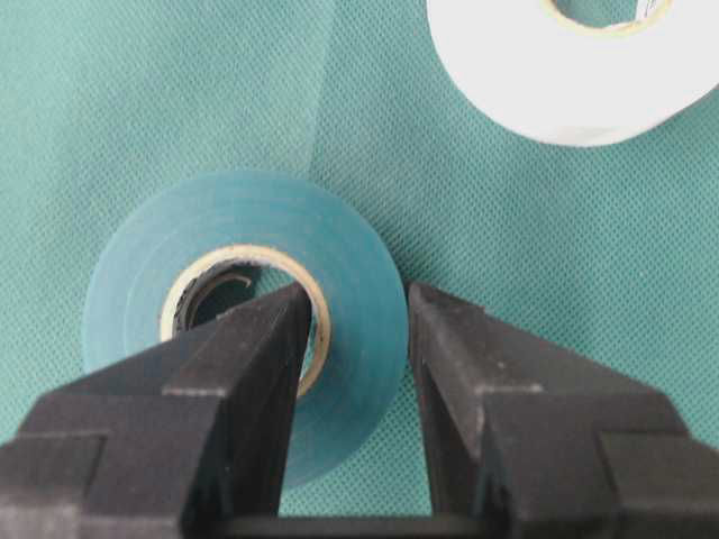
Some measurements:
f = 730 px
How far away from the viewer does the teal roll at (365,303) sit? around 0.151 metres
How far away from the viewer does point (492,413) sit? around 0.086 metres
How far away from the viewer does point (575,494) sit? around 0.075 metres
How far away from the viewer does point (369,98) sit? around 0.181 metres
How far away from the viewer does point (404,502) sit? around 0.174 metres
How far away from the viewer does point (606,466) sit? around 0.077 metres
